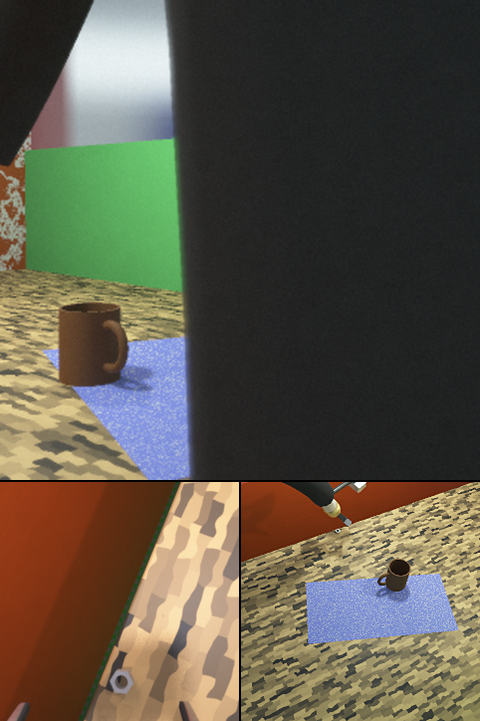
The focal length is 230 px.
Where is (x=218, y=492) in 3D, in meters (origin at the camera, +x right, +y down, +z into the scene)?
(0.084, -0.093, 0.191)

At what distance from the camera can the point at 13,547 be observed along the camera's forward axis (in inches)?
13.09

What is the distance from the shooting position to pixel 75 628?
0.668m

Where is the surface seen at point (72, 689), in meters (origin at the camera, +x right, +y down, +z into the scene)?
(-0.169, 0.316, 0.858)

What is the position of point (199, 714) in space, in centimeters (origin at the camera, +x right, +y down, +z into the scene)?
(5.9, 8.3, 17.6)

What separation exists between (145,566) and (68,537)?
2.362ft

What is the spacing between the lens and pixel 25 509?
0.325 meters

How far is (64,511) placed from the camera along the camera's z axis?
0.409 m

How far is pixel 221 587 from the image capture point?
18.2 cm

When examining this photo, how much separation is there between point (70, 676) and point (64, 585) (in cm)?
39.2

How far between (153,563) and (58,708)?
2.448ft

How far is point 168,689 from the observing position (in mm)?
183

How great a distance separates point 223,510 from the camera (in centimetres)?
18.9

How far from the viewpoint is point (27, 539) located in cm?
35.3

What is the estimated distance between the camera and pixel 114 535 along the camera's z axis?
66.5 cm
